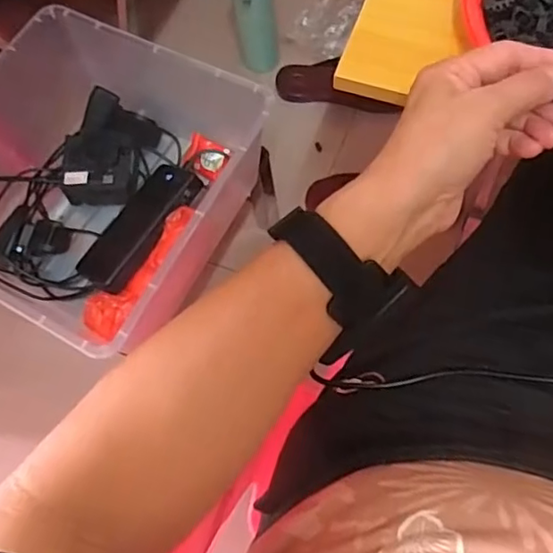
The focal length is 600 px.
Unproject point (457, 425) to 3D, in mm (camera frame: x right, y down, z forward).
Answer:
(128, 100, 434)

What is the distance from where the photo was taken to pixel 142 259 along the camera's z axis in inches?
25.01

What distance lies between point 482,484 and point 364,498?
0.063m

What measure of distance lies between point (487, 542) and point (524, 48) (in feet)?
0.805

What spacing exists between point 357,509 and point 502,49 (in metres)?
0.258

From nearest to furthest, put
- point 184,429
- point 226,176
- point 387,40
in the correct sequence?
1. point 184,429
2. point 387,40
3. point 226,176

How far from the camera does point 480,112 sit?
28.1 centimetres

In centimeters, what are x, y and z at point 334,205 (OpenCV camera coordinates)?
(2.9, -3.7, 29.1)

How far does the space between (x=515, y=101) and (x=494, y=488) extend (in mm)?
193

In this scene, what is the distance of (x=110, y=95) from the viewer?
716 millimetres

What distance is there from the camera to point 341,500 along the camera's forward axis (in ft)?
1.133

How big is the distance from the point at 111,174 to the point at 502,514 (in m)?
0.532

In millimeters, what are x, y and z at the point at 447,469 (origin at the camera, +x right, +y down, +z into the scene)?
(91, 99, 334)

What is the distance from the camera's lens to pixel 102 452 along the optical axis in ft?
0.907

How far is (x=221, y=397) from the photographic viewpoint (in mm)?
285

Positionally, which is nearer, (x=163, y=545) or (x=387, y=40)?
(x=163, y=545)

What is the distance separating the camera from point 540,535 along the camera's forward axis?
0.285 meters

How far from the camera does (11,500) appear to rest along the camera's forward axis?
0.889ft

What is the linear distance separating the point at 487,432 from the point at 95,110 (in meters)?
0.569

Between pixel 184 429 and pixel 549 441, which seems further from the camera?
pixel 549 441

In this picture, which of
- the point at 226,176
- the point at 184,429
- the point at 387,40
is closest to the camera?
the point at 184,429

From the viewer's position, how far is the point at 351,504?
34.1cm
